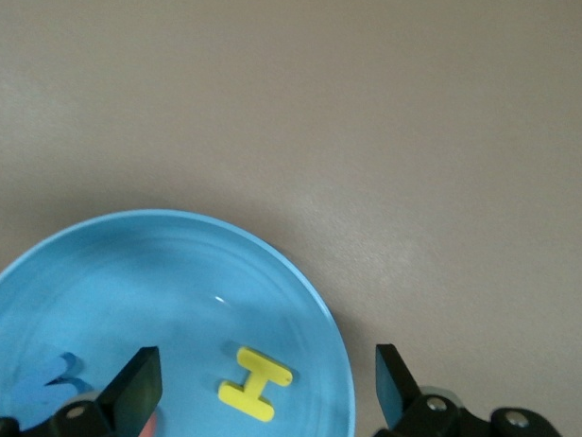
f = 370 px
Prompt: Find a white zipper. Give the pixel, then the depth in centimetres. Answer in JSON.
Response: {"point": null, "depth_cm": null}

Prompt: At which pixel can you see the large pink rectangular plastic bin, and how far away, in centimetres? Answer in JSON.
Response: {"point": null, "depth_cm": null}

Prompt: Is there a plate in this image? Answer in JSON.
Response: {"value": true}

